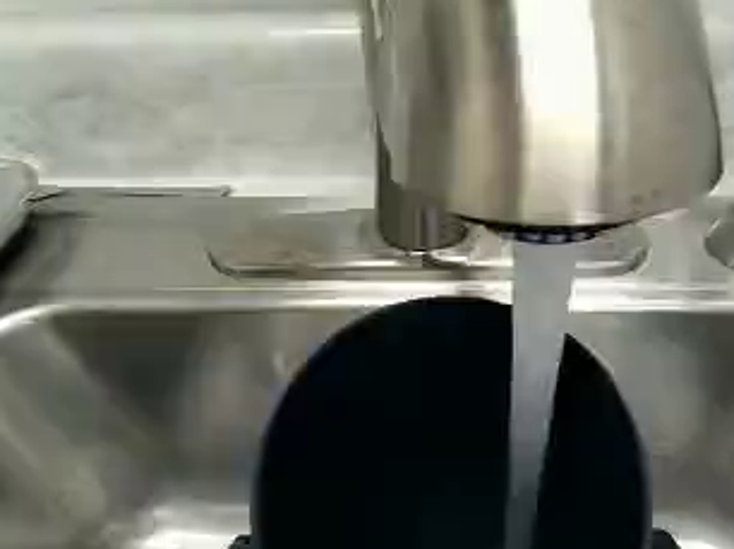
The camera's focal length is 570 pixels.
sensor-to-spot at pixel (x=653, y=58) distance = 3.3 inches
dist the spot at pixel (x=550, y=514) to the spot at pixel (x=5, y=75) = 16.7 inches
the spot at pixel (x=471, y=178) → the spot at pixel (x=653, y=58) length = 1.2 inches
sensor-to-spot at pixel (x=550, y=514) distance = 5.8 inches
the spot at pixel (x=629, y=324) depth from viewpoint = 11.8 inches
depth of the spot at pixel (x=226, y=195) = 16.6 inches
